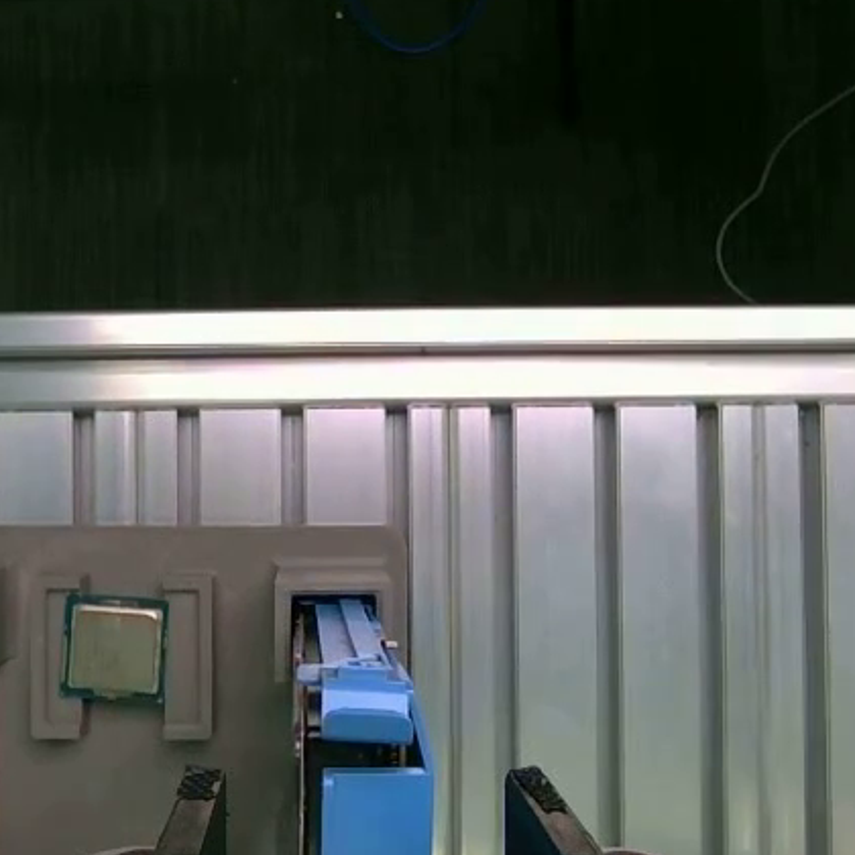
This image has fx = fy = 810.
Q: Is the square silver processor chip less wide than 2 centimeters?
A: No.
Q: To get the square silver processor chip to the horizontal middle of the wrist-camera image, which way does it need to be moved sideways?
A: Right.
